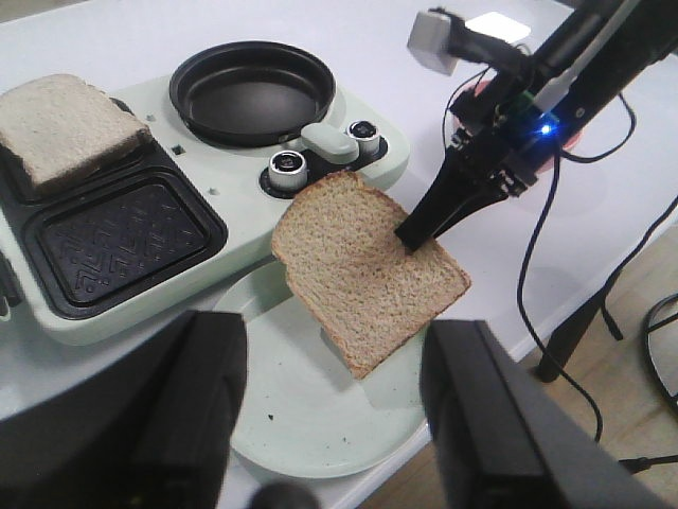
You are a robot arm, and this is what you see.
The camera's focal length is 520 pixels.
(1) Does the gap between the lens and pixel [441, 228] exceed 80 cm? Write 1 for yes and 0 for no.
Solution: 0
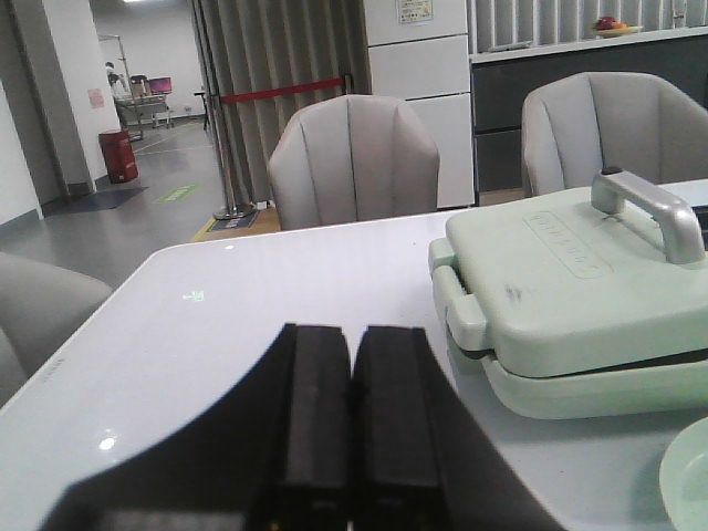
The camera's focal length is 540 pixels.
(2) Does the gap between the lens and pixel [422, 346] exceed 20 cm? Write 1 for yes and 0 for no.
Solution: 0
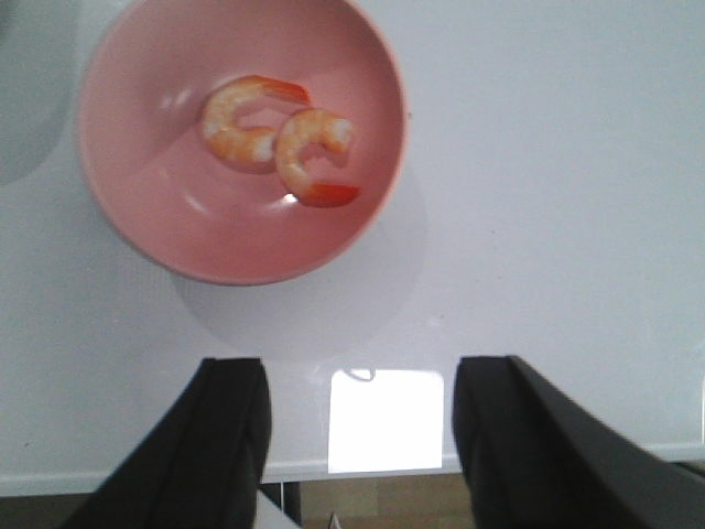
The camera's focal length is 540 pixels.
(3) Does the gap between the lens and pixel [249, 485] exceed 5.3 cm? Write 1 for yes and 0 for no.
Solution: 1
